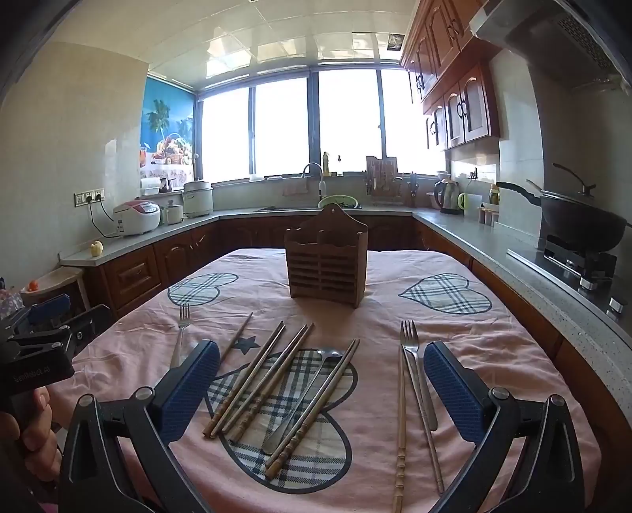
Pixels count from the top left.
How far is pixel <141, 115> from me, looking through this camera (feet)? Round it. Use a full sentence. Pixel <141, 115> has a depth from the camera of 4 feet.
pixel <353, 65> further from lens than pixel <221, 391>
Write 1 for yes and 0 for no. 1
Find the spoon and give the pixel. <304, 395>
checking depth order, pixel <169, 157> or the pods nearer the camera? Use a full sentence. I can't find the pods in this picture.
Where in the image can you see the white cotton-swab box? This photo doesn't show any white cotton-swab box.
